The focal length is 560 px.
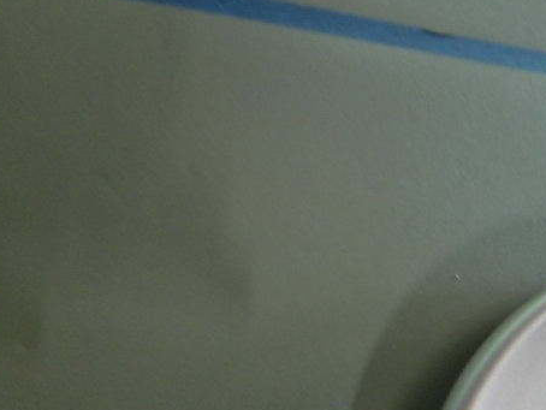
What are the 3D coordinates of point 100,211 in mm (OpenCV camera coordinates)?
(-67, 2, 219)

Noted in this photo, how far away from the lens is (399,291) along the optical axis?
0.244m

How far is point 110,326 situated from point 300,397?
8.3 centimetres

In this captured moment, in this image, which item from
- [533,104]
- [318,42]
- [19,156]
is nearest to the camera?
[19,156]

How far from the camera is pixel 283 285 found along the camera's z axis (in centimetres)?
23.2

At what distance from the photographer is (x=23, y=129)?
0.707ft

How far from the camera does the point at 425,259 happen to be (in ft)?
0.810

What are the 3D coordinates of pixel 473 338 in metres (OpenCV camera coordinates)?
(0.091, 0.060, 0.249)

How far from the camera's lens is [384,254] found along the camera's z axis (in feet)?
0.796

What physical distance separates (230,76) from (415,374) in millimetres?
151

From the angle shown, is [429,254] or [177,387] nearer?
[177,387]

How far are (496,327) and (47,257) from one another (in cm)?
19.4

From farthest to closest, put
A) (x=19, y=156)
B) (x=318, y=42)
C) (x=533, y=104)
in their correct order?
(x=533, y=104), (x=318, y=42), (x=19, y=156)

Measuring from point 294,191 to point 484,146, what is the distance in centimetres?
9.4

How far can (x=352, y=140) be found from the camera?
0.789 feet

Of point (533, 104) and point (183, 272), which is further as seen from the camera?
point (533, 104)

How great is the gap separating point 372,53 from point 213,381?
0.506 ft

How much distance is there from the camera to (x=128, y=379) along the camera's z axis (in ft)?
0.717

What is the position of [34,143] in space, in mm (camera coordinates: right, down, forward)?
(-90, -23, 216)

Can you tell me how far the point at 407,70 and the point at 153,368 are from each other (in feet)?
0.543

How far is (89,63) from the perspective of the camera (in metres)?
0.221

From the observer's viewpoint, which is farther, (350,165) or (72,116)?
(350,165)

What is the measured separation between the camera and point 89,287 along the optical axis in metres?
0.217
